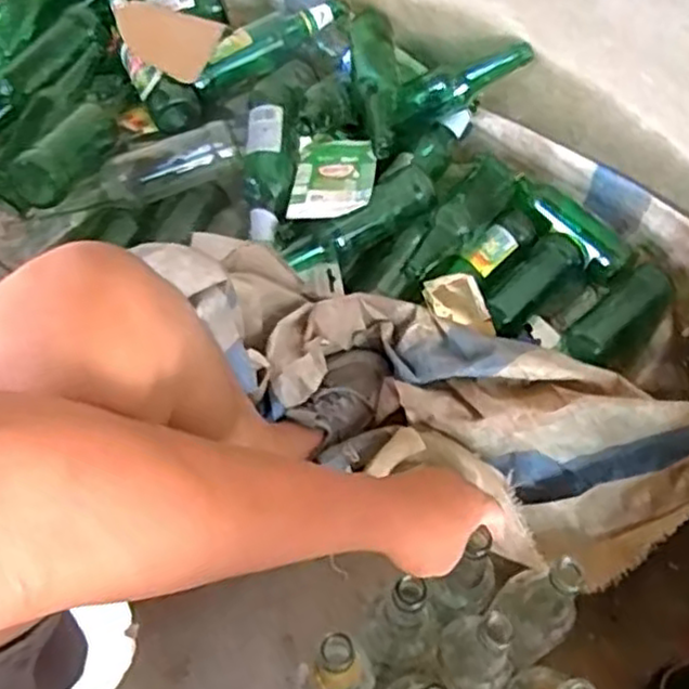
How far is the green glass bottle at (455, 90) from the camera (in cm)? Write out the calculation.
Edges: (395, 110), (534, 57)
Real size ≈ 20.8 cm
Apparent size = sqrt((534 - 395)^2 + (110 - 57)^2) = 149 px
Focal length ≈ 760 px
Distance from the camera = focal length * real size / apparent size = 760 * 20.8 / 149 = 106.1 cm
